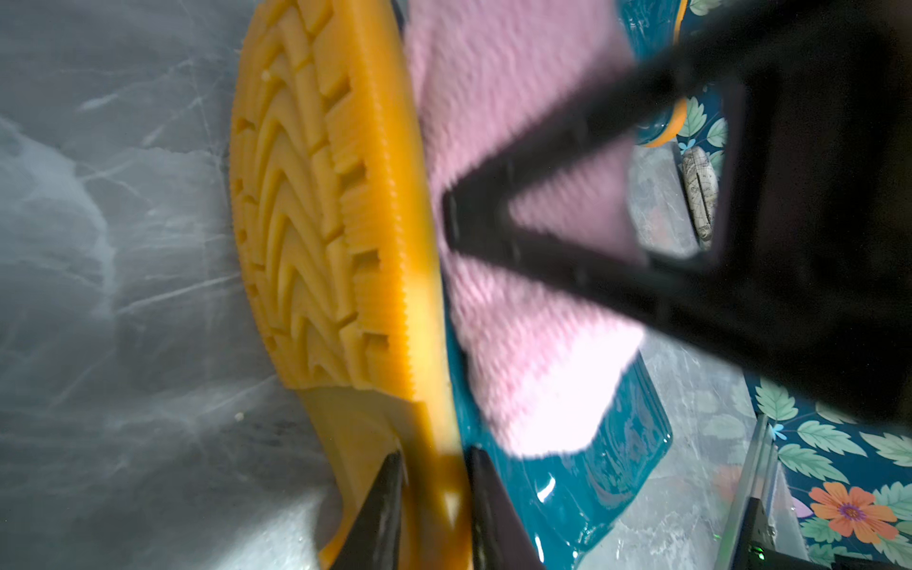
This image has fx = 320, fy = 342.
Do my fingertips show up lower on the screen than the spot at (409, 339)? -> Yes.
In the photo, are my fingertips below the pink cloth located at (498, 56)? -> Yes.
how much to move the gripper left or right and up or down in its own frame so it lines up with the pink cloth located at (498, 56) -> Move the gripper 1.0 cm right and 9.7 cm up.
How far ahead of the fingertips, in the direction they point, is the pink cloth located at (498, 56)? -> 1.1 cm in the pointing direction.
